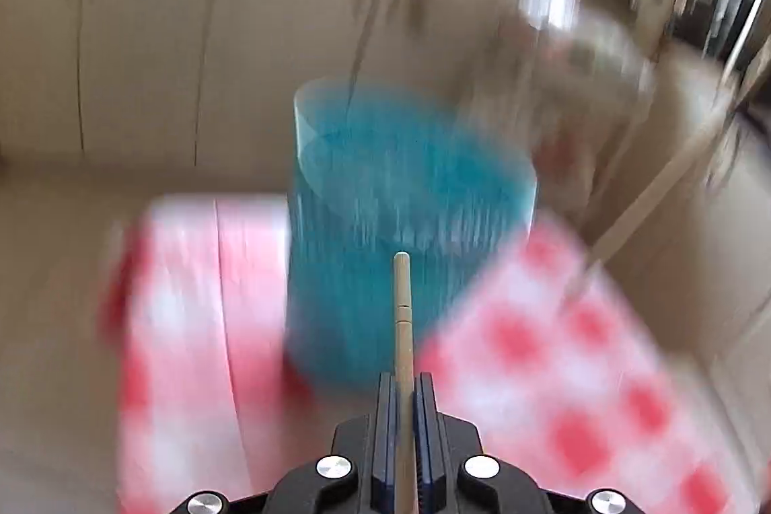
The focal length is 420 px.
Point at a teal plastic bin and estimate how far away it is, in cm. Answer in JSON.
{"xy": [387, 175], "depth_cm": 26.3}
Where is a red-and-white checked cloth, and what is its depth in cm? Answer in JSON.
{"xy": [563, 385], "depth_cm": 34.9}
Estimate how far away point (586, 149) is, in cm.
90.8
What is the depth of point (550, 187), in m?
0.900
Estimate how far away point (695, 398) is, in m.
0.639
